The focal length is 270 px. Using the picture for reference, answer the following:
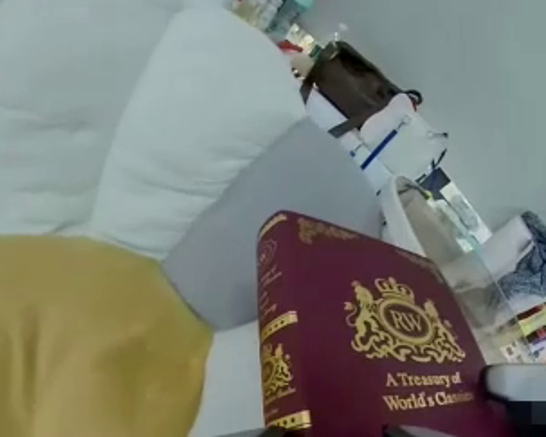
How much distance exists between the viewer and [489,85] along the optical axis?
739mm

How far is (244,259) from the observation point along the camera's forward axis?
14.55 inches

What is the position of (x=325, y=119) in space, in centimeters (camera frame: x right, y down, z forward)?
(15.0, -31.0, 84.8)

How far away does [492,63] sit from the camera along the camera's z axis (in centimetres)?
71.6

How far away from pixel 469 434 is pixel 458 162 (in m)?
0.996

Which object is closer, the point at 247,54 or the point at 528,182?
the point at 247,54

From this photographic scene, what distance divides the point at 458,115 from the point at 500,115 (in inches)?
5.73

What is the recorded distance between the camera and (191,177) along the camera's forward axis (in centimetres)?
39.1

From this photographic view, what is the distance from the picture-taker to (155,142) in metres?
0.376

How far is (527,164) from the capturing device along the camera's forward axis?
721mm

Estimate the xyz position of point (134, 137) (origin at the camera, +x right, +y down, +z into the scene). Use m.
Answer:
(-0.184, -0.112, 0.370)

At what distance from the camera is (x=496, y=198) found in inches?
31.63

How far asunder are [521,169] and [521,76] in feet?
1.081

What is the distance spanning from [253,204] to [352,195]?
141 millimetres

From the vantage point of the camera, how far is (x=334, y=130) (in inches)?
31.99

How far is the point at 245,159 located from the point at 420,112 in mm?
778

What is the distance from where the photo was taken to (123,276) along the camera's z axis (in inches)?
13.68

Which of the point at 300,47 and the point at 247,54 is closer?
the point at 247,54

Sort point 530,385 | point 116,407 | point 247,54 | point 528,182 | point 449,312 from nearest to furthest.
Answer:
point 530,385 < point 449,312 < point 116,407 < point 247,54 < point 528,182

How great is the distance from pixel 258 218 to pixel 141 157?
0.178m

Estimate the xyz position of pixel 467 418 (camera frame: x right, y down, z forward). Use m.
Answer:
(0.107, 0.109, 0.099)

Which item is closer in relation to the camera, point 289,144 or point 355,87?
point 289,144

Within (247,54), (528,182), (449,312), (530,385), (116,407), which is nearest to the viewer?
(530,385)
